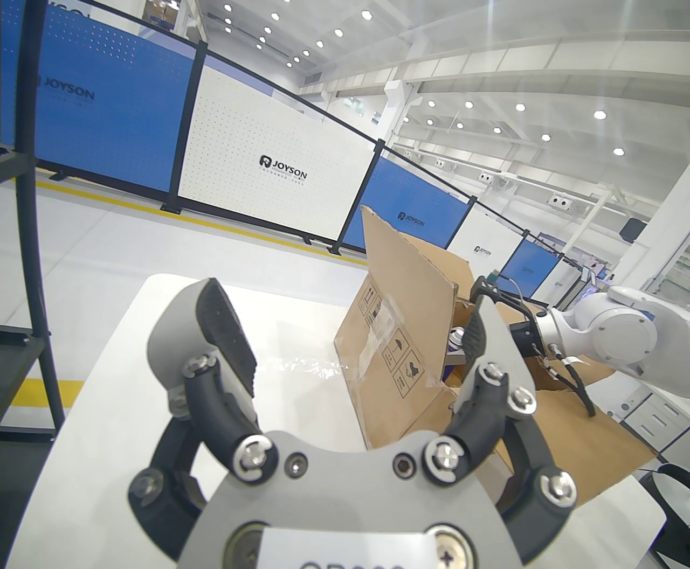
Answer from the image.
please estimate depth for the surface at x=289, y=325 482 millimeters
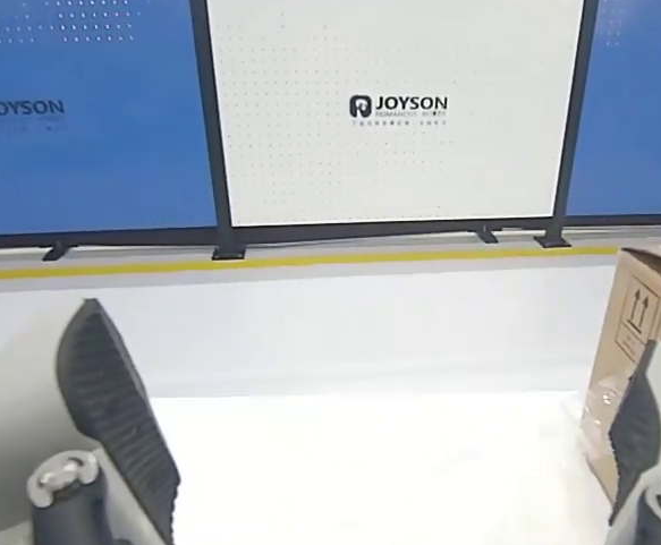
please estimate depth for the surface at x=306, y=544 322 millimeters
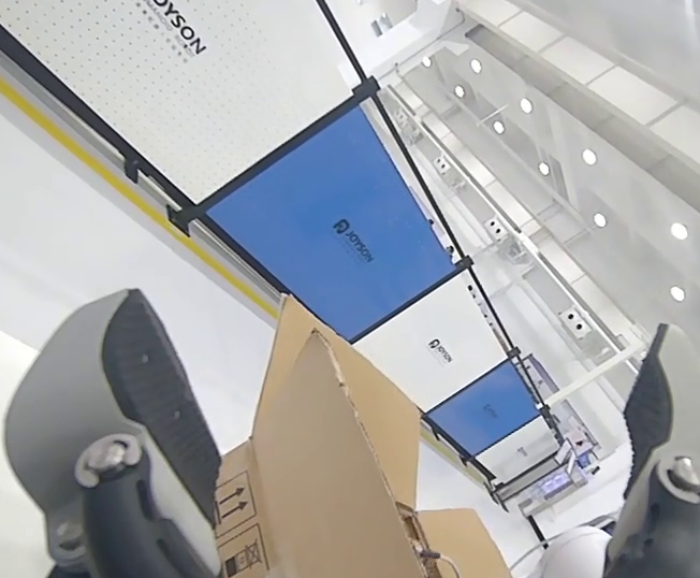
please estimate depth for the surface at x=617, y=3 6954 millimeters
